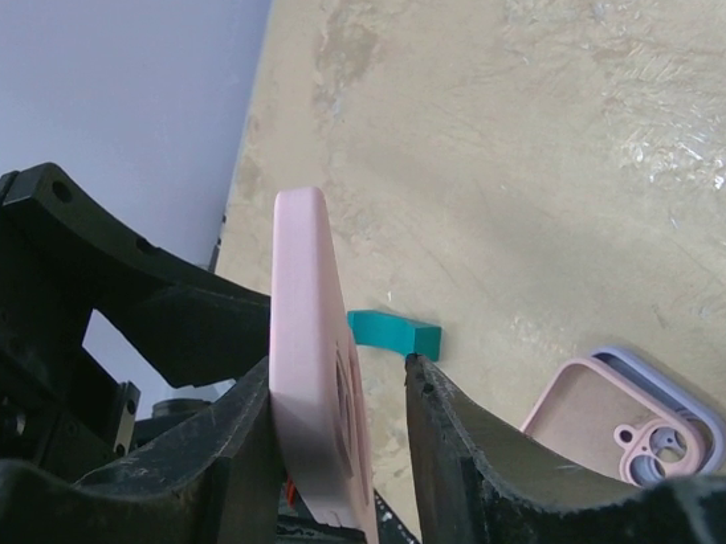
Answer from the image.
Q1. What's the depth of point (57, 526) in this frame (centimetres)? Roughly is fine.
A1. 4 centimetres.

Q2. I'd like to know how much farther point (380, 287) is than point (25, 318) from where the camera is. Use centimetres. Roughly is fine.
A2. 28 centimetres.

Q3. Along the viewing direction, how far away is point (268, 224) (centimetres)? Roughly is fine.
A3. 58 centimetres.

